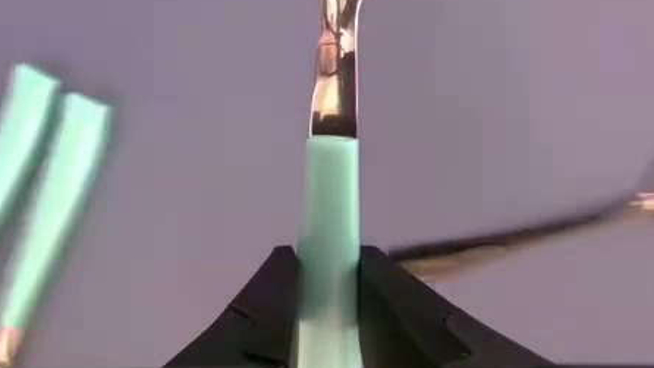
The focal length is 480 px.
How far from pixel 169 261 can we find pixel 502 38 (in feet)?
0.557

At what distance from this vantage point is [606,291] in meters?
0.204

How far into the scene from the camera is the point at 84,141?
203 mm

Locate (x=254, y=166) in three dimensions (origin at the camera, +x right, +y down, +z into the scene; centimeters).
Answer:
(-3.2, -0.8, 20.6)

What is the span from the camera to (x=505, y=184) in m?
0.203

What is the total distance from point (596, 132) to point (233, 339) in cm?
18.7

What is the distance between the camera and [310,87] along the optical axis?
0.670 feet

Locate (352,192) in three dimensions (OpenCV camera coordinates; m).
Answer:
(0.005, 0.002, 0.095)

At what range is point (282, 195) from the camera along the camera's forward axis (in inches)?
8.13

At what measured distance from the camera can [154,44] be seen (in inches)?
8.10

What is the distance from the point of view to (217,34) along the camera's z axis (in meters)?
0.205

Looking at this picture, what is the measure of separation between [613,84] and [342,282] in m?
0.164

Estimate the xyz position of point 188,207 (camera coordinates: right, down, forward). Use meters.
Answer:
(-0.062, 0.010, 0.208)

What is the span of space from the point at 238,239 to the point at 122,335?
2.81 inches

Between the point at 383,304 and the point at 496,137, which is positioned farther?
the point at 496,137

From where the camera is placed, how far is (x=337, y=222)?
0.309 ft

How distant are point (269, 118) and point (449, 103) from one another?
7.5 centimetres

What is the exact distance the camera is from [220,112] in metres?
0.206

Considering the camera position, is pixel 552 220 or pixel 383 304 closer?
pixel 383 304

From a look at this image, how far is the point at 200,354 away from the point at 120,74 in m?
0.179
